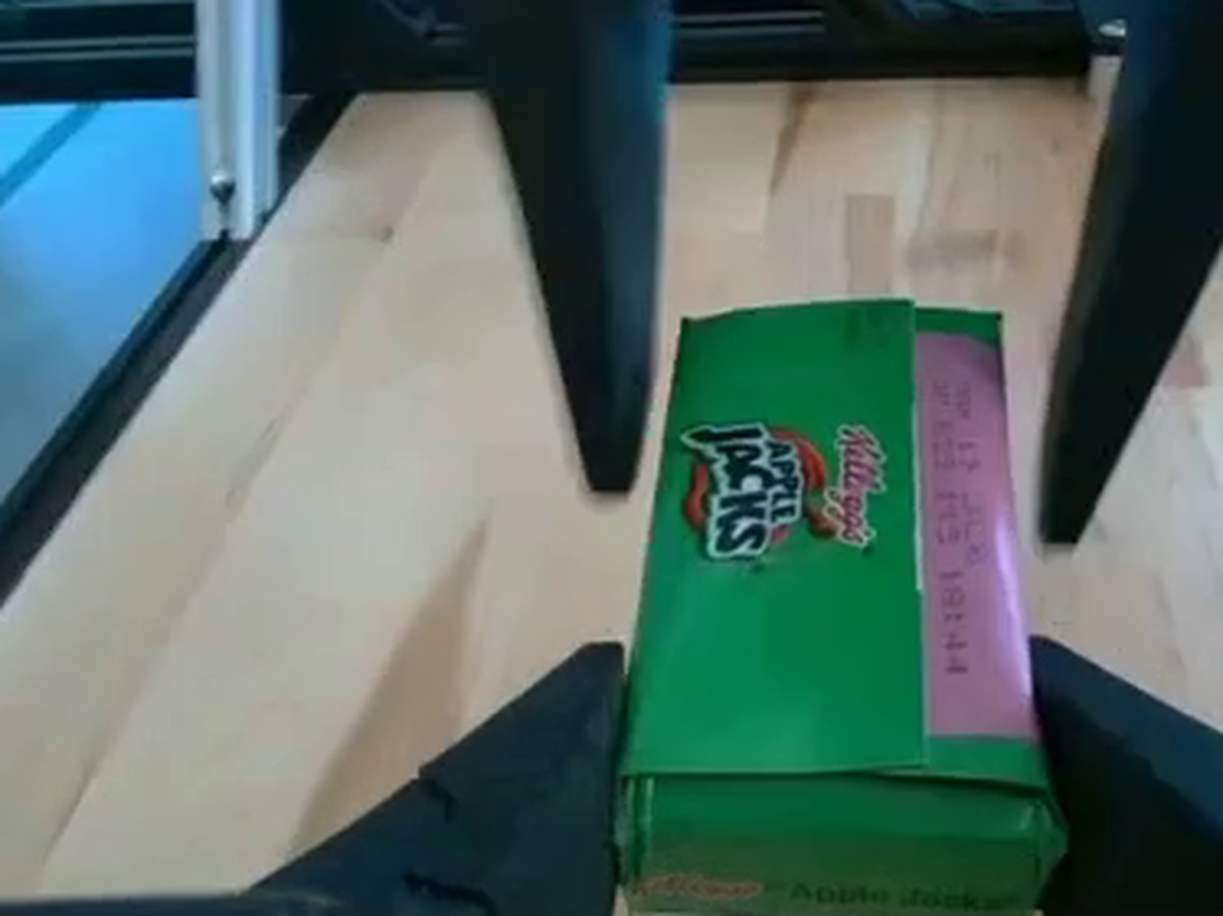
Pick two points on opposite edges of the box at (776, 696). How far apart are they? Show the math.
Real span ~ 3.4 cm
Edges: (632, 696), (1028, 696)
Span in the image = 1028 - 632 = 396 px
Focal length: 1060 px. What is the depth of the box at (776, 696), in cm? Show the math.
Distance from the camera = focal length * real span / span in the image = 1060 * 3.4 / 396 = 9.1 cm
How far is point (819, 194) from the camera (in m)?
0.372
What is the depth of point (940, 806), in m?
0.085
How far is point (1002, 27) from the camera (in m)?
0.403
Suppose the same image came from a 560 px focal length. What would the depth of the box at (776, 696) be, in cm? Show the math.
Distance from the camera = focal length * real span / span in the image = 560 * 3.4 / 396 = 4.8 cm
